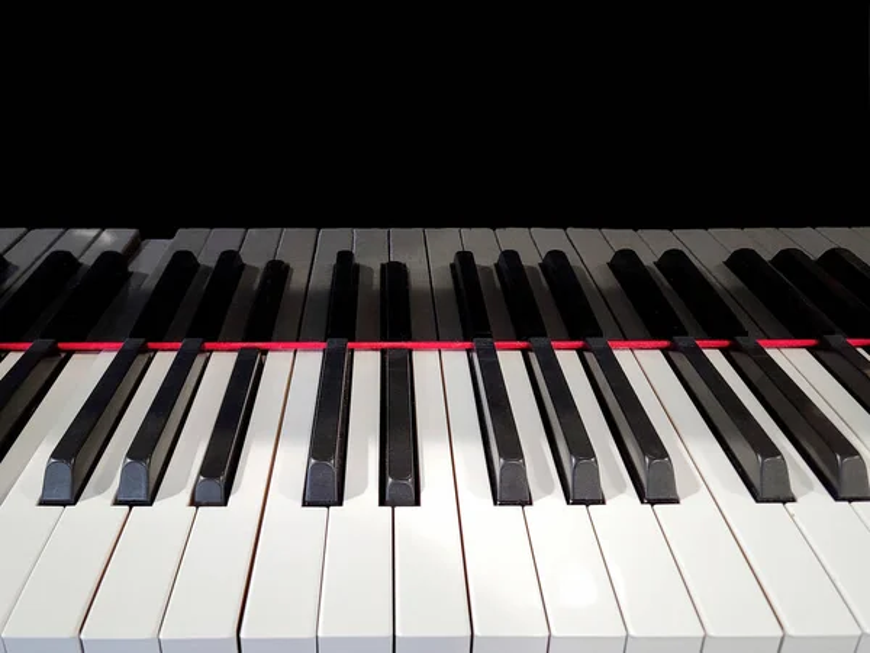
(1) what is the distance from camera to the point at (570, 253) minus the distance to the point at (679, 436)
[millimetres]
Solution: 77
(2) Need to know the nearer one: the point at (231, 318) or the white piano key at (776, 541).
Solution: white piano key at (776, 541)
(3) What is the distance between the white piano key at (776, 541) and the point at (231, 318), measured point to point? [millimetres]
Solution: 249
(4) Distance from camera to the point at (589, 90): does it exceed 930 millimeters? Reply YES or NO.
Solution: NO
